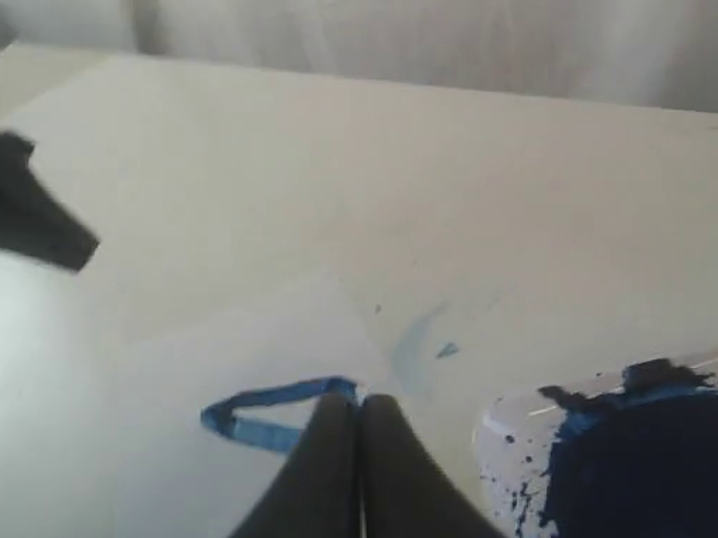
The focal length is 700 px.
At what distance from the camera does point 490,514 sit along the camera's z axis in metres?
0.402

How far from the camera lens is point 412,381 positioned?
19.57 inches

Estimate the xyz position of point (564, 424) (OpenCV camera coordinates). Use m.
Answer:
(0.126, 0.095, 0.434)

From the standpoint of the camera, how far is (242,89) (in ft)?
3.253

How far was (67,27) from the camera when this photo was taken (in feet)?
5.032

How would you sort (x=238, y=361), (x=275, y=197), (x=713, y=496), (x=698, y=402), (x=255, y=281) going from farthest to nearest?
(x=275, y=197) → (x=255, y=281) → (x=238, y=361) → (x=698, y=402) → (x=713, y=496)

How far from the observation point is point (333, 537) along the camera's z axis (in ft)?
0.276

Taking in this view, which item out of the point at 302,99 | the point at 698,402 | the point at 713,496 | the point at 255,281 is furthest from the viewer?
the point at 302,99

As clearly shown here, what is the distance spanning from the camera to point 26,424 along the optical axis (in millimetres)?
546

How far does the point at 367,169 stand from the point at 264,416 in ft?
1.077

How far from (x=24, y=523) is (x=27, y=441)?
78 mm

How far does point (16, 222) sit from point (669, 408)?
1.272 feet

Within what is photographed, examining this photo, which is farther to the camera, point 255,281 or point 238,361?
point 255,281

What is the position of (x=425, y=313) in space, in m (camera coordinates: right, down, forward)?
(0.052, 0.035, 0.548)

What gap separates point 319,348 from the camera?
21.32 inches

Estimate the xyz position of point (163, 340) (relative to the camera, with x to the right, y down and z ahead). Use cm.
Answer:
(-16.6, 6.1, 59.1)

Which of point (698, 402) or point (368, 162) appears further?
point (368, 162)

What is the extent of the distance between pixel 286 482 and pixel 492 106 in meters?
0.739

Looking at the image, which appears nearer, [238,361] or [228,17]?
[238,361]

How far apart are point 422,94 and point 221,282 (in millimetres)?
368

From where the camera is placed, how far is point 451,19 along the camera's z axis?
36.03 inches

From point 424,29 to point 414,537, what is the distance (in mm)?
948

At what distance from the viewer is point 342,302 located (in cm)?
57.9
